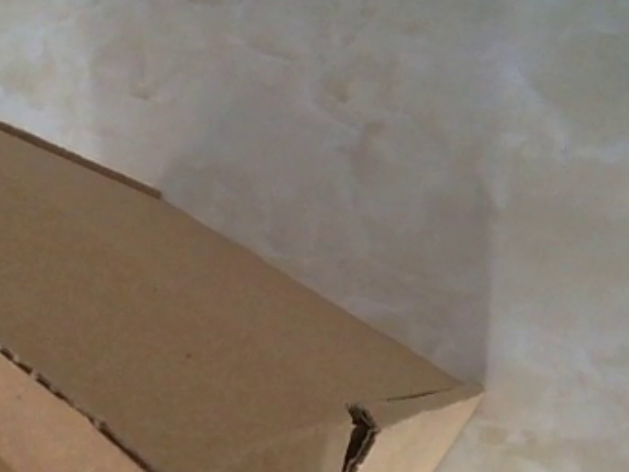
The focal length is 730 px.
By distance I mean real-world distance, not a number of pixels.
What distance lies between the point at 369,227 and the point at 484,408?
7.6 centimetres

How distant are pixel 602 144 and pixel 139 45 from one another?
18.7 cm

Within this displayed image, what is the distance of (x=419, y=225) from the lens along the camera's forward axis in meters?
0.263

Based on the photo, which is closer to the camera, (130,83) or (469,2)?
(469,2)

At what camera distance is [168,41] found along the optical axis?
1.013 ft

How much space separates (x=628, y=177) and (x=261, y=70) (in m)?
0.139

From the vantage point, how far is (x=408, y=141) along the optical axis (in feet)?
0.882

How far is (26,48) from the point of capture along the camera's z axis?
335mm

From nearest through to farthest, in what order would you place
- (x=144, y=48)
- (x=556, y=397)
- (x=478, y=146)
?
(x=556, y=397)
(x=478, y=146)
(x=144, y=48)

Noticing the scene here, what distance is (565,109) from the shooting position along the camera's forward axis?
0.827 feet

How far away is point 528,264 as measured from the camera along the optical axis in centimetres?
24.9

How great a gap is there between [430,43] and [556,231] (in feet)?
0.265

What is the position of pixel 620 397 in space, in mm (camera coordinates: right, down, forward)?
(98, 52, 234)

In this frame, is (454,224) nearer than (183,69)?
Yes

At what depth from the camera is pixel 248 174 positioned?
0.289 metres

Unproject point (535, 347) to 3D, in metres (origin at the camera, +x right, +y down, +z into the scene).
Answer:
(0.074, 0.037, 0.244)

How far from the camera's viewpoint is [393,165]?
269 mm

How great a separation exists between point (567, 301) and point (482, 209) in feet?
0.138

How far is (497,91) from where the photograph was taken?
26.1cm

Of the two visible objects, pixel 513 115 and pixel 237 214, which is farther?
pixel 237 214

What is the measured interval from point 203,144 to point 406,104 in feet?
0.271

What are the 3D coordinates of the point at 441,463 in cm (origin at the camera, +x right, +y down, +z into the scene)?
(4.4, 7.9, 24.9)

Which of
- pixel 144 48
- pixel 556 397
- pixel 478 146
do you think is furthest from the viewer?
pixel 144 48
